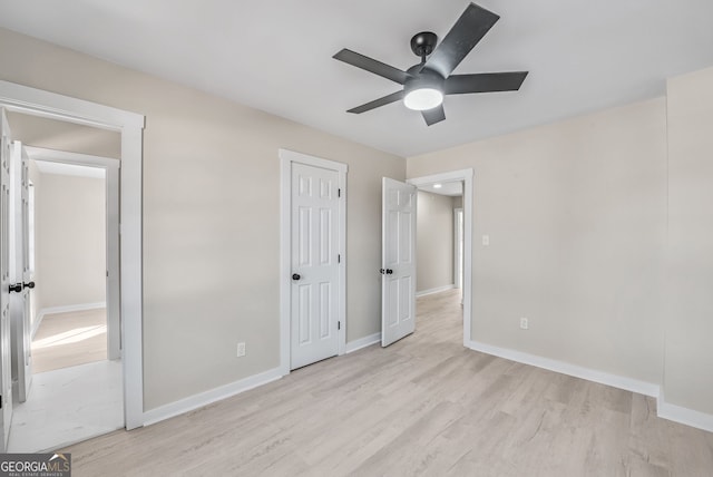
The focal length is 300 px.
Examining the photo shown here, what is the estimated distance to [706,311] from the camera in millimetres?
2076

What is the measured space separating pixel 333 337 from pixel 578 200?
2.88 meters

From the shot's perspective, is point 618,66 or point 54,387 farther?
point 54,387

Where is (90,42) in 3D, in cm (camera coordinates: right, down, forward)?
(-161, -119, 180)

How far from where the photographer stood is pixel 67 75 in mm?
1854

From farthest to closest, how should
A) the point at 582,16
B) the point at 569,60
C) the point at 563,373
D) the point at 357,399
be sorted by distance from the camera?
the point at 563,373 → the point at 357,399 → the point at 569,60 → the point at 582,16

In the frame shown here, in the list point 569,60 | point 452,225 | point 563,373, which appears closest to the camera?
point 569,60

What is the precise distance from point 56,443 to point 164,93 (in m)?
2.47

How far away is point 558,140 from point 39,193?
7.63m

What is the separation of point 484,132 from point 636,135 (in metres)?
1.27

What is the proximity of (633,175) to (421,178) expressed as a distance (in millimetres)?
2164

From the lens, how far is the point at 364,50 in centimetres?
187

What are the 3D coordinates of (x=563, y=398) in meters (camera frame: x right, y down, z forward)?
(1.73, 1.34, 2.48)

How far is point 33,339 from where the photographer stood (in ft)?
12.8

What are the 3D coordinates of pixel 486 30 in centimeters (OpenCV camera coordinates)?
(56, -90, 128)

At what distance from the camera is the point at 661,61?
6.52 ft

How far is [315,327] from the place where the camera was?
319 cm

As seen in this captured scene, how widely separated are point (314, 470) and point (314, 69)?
2.55 metres

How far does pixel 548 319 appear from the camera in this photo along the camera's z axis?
10.0 ft

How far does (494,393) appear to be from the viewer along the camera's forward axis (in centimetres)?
255

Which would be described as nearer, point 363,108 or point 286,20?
point 286,20

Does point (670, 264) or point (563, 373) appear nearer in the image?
point (670, 264)

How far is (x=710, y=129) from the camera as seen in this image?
2076mm
